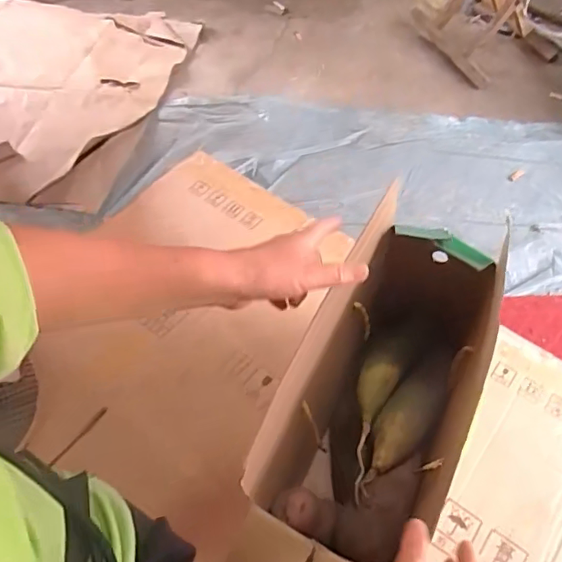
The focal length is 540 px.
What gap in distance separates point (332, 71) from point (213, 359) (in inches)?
32.29

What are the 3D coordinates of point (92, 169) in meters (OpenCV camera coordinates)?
(-0.381, -0.235, 1.195)

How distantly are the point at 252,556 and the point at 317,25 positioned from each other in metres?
1.35

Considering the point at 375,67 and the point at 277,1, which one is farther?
the point at 277,1

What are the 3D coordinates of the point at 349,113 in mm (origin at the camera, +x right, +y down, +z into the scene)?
(159, -380, 1192)

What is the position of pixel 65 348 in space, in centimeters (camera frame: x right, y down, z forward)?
(-32.2, 10.2, 89.7)

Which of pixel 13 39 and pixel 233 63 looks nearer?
pixel 233 63

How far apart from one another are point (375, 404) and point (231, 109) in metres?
0.82

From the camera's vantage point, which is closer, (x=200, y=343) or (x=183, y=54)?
(x=200, y=343)

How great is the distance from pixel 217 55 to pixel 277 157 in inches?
17.44

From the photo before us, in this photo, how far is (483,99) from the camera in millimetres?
1238

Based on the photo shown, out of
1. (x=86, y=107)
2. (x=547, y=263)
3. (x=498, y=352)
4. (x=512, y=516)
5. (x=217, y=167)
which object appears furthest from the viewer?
(x=86, y=107)

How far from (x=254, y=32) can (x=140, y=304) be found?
4.066ft

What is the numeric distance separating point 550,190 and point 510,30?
55.6 cm

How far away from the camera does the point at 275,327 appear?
88.6cm

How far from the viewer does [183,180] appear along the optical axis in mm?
1125

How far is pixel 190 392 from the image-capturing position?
85.1 centimetres

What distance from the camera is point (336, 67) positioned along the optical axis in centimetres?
132.8

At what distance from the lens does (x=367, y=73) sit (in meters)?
1.31

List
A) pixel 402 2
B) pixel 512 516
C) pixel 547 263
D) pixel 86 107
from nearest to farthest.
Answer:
pixel 512 516 → pixel 547 263 → pixel 86 107 → pixel 402 2

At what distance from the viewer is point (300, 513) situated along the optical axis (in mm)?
562

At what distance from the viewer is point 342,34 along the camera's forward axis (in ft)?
4.60

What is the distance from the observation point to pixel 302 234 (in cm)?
48.5
